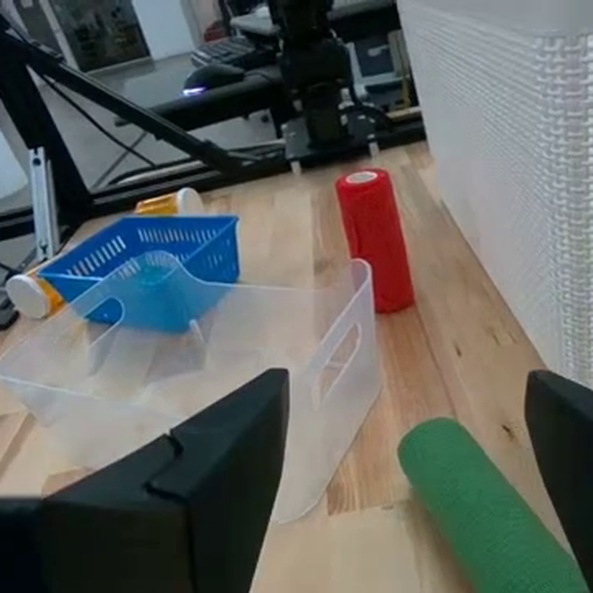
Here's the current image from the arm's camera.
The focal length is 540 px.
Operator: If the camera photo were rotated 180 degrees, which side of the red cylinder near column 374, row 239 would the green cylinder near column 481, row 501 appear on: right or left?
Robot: left
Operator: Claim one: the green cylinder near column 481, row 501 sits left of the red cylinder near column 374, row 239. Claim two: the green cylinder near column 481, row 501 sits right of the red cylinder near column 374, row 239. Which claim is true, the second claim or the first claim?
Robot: the second claim
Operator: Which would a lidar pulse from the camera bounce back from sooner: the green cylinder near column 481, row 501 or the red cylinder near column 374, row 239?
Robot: the green cylinder
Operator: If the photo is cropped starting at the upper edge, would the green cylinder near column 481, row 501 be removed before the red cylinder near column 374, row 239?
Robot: no
